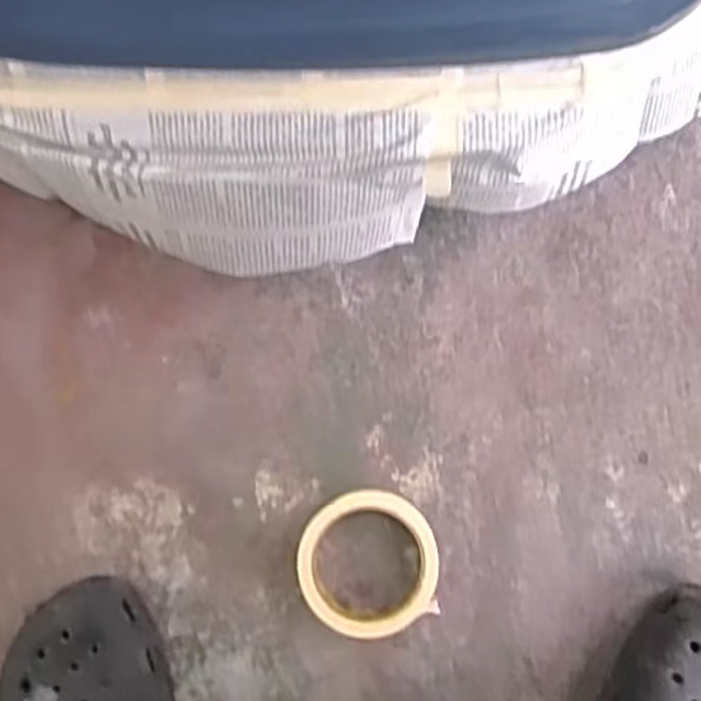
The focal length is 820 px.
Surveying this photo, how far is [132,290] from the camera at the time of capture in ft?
2.145

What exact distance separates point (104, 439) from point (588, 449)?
1.215ft

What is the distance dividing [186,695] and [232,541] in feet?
0.352

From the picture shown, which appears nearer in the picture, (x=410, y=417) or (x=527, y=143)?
(x=527, y=143)

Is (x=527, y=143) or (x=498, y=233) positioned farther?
(x=498, y=233)

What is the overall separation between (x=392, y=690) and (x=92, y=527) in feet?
0.822

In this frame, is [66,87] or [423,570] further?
[423,570]

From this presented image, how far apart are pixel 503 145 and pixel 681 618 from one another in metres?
0.359

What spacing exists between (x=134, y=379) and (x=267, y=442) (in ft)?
0.377

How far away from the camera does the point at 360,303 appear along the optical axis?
2.134 ft

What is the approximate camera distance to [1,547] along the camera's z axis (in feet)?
2.139

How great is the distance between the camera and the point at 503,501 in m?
0.642

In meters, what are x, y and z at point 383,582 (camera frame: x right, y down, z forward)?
(0.026, 0.166, 0.641)

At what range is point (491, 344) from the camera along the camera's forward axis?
645 mm

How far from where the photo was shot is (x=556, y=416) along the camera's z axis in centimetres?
64.2

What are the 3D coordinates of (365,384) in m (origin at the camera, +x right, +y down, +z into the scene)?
(0.013, 0.023, 0.646)

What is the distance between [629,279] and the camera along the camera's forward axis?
25.44 inches

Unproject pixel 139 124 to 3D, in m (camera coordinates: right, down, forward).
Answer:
(-0.124, -0.135, 0.473)

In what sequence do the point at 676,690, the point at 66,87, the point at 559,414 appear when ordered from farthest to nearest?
the point at 559,414 → the point at 676,690 → the point at 66,87

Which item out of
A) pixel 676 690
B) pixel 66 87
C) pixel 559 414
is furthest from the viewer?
pixel 559 414

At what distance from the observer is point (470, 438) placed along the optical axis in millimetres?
643

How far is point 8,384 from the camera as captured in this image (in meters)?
0.661

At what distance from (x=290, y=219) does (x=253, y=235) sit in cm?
2.8
